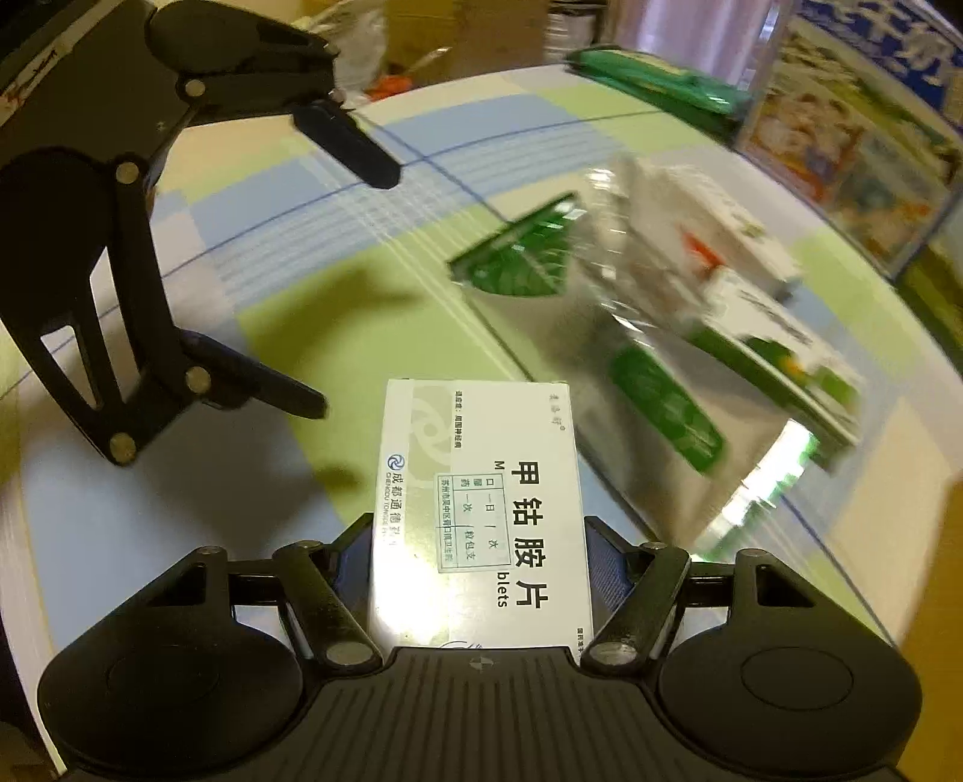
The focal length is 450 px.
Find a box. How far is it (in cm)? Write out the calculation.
Location: (479, 527)
Endpoints: (375, 514), (582, 522)
Size in the image = √((582 − 375)² + (522 − 514)²) = 207 px
Actual size ≈ 6.2 cm
Depth = focal length × actual size / size in the image = 450 × 6.2 / 207 = 13.5 cm
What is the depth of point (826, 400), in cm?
16.7
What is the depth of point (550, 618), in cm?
11.2
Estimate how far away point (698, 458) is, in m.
0.149
